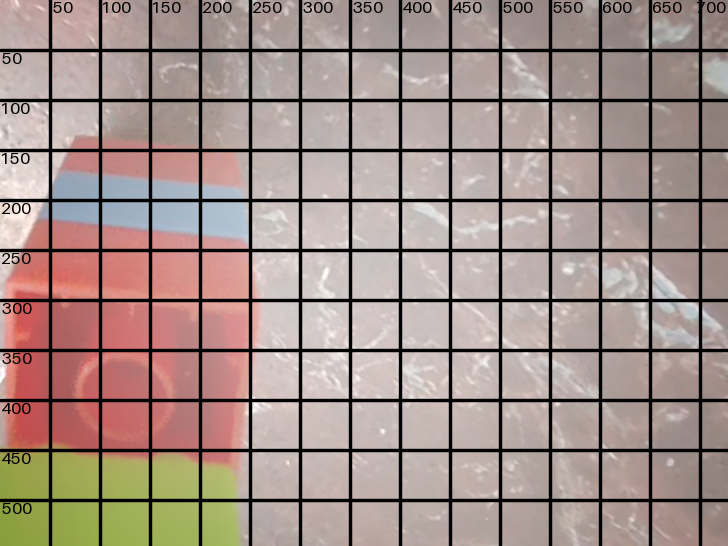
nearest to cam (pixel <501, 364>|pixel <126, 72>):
pixel <126, 72>
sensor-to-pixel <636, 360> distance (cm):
23.4
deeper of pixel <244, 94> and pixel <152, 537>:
pixel <244, 94>
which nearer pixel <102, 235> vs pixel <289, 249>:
pixel <102, 235>
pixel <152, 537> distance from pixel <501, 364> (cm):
15.0
